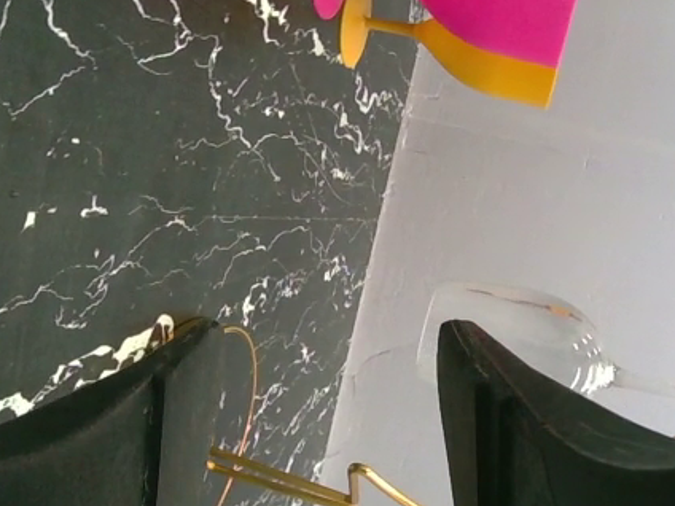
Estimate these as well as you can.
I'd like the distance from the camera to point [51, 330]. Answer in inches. About 9.8 inches.
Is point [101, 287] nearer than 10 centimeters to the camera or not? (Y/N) N.
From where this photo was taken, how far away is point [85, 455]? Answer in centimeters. About 7.1 centimeters.
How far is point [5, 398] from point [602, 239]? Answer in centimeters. About 70.0 centimeters.
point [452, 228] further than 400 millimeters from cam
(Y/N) Y.
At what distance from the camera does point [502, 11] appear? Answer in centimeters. About 37.5 centimeters.
